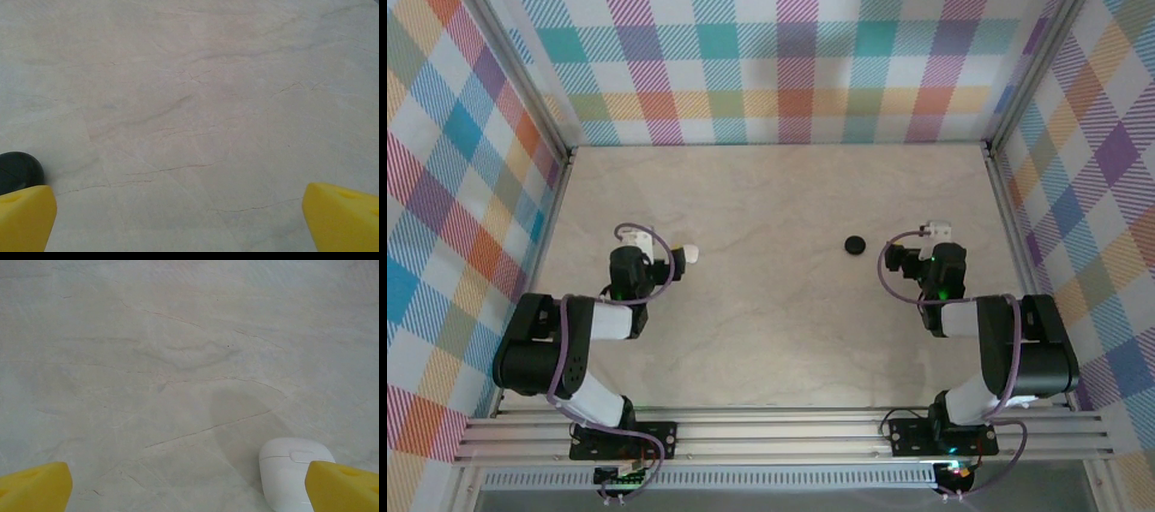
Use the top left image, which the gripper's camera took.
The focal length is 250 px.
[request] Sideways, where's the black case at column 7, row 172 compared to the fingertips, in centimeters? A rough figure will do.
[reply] 12 centimeters left.
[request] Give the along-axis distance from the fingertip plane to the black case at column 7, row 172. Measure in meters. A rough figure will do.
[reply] 0.06 meters.
